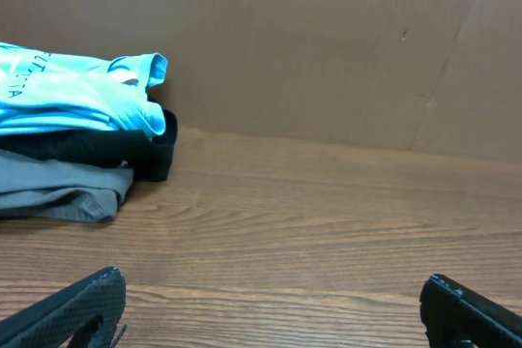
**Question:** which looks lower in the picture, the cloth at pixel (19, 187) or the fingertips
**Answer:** the fingertips

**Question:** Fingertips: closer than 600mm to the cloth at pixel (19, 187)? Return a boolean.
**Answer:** true

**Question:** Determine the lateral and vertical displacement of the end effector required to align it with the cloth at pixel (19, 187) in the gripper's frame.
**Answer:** 254mm to the left, 74mm down

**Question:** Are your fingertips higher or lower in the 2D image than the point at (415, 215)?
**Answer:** lower

